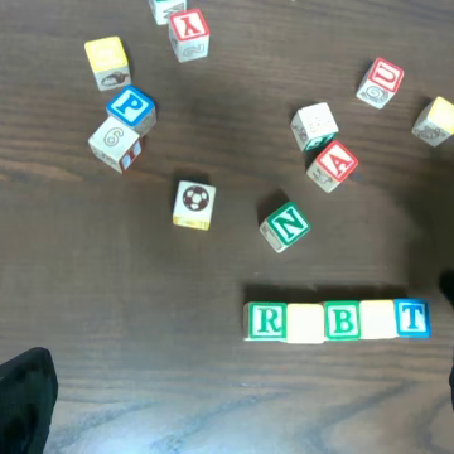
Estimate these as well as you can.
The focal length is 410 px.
**Question:** Should the blue-bordered cube at [130, 106] go down or up in the frame in order to reach the pale block at [189, 33]?
**Answer:** up

**Question:** Do you think the blue-bordered cube at [130, 106] is narrow enough for the gripper fingers if they open to 2 cm?
**Answer:** No

**Question:** If the camera stays put, does the blue-bordered cube at [130, 106] need to go right or left to end up horizontally centred?
**Answer:** right

